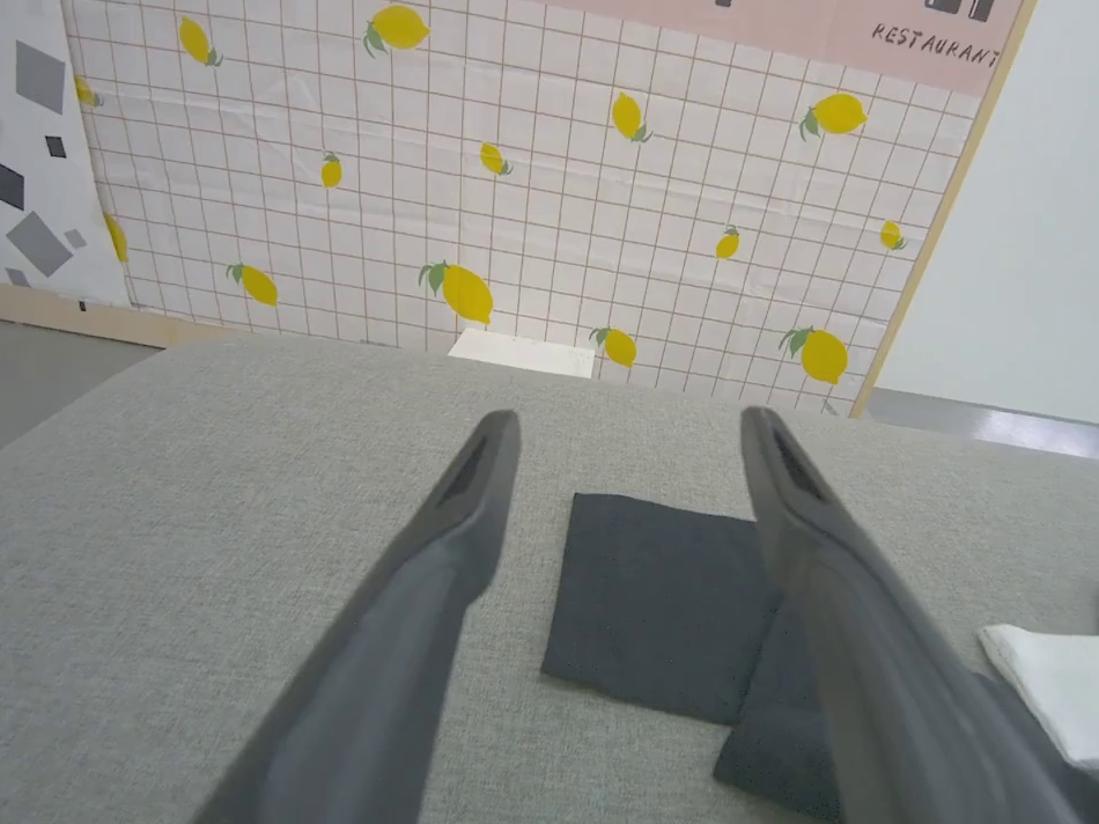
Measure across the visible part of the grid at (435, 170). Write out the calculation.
Physical span ≈ 123.3 cm
Edges: (86, 120), (920, 241)
Span in the image = √((920 - 86)² + (241 - 120)²) = 843 px
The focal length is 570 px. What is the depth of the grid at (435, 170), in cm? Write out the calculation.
Distance from the camera = focal length · physical span / span in the image = 570 · 123.3 / 843 = 83.4 cm
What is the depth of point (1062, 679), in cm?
23.2
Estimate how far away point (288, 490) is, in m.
0.271
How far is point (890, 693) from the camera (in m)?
0.064
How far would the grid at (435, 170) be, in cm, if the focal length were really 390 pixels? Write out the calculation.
Distance from the camera = focal length · physical span / span in the image = 390 · 123.3 / 843 = 57.0 cm
